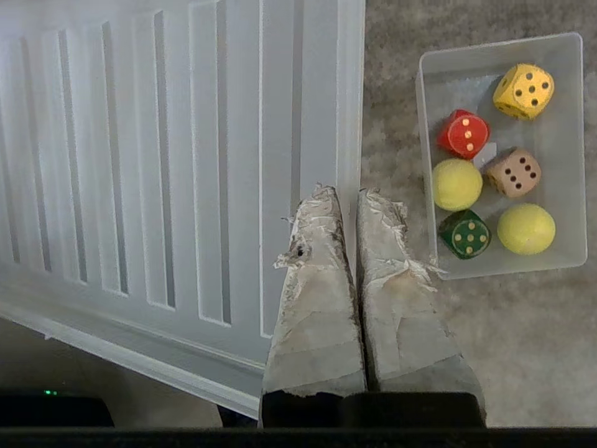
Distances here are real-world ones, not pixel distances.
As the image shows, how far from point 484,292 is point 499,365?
117mm

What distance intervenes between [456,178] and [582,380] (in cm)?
37.5

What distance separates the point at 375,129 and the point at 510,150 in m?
0.175

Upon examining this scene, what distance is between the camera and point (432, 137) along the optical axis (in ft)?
1.736

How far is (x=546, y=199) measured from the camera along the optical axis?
496 millimetres

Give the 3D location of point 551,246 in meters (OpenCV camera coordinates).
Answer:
(0.321, 0.029, 0.496)

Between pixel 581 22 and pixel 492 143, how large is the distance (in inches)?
7.25

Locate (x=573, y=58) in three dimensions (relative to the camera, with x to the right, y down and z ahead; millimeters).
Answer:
(309, -186, 439)

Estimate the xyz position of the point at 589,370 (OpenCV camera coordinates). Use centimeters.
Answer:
(42.7, 21.4, 56.8)

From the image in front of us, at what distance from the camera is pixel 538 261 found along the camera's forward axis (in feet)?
1.585

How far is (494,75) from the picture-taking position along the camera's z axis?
509 millimetres

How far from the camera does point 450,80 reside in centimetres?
51.8

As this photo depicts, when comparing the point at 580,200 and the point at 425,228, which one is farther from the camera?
the point at 425,228

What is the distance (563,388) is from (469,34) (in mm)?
521

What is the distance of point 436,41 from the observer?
0.515 m

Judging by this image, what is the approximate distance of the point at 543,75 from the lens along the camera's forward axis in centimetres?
45.7

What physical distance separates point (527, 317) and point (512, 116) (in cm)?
28.3

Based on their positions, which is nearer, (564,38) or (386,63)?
(564,38)

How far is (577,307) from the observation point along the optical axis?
554 millimetres

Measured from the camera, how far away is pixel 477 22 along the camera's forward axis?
50.6cm
